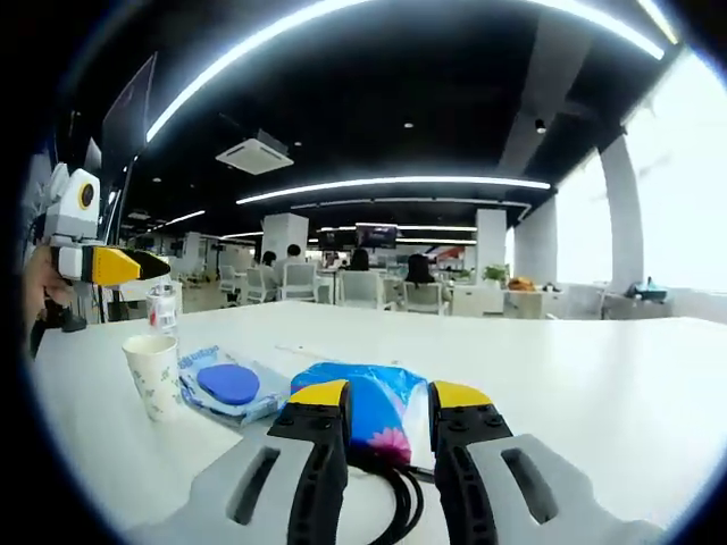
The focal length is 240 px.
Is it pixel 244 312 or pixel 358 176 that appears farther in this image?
pixel 358 176

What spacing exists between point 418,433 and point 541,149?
4.05 metres

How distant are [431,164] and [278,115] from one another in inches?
102.27

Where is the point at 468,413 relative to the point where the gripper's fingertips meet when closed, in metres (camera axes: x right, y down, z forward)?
(0.021, -0.001, -0.048)

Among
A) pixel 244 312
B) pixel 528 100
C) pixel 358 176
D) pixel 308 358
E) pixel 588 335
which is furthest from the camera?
pixel 358 176

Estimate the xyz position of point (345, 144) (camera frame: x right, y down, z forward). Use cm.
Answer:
(-59.2, -199.0, 323.3)

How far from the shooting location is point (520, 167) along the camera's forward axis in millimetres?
3406

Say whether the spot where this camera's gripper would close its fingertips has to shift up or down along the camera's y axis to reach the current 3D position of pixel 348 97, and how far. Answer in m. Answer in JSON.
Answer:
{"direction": "up", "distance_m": 2.112}

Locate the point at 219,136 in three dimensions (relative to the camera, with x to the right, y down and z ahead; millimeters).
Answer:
(-2384, -2014, 2429)

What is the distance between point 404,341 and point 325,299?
3.20m

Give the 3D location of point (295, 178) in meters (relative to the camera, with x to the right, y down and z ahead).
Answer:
(-1.719, -1.882, 4.166)

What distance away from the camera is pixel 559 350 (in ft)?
1.53

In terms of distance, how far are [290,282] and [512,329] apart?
2834 millimetres

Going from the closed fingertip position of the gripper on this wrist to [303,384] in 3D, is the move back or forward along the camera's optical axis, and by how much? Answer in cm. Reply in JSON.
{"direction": "forward", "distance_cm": 8.7}

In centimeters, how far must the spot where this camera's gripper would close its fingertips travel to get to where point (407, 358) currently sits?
35.8

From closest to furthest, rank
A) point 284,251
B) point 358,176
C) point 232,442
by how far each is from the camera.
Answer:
point 232,442 < point 358,176 < point 284,251

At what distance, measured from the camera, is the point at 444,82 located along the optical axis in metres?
1.91

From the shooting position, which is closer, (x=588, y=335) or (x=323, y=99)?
(x=588, y=335)

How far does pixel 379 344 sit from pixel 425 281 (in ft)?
6.89

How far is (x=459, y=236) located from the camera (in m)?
5.01

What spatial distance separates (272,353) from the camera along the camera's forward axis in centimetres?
42.3

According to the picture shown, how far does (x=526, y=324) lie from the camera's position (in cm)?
80.3

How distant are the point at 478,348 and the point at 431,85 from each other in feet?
8.85

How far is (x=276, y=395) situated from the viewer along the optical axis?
224 mm

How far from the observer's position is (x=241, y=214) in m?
4.77

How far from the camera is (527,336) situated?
619 mm

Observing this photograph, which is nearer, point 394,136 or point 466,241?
point 394,136
